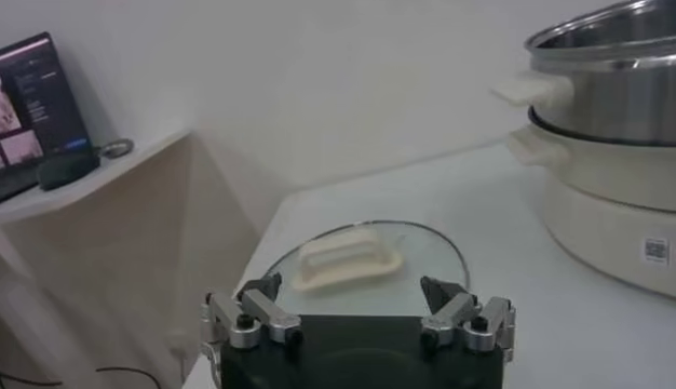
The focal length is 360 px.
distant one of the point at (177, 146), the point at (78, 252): The point at (78, 252)
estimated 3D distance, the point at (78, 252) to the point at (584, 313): 119 centimetres
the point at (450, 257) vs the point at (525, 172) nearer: The point at (450, 257)
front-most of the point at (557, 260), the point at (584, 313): The point at (584, 313)
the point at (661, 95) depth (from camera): 24 centimetres
